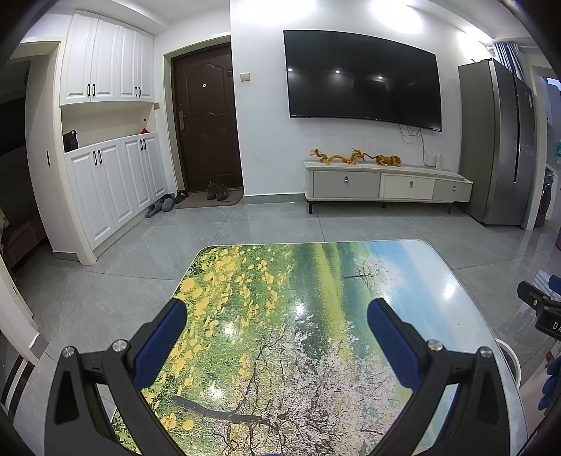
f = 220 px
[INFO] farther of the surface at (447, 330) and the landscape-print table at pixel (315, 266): landscape-print table at pixel (315, 266)
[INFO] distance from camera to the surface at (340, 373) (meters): 0.2
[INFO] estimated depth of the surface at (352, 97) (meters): 1.5
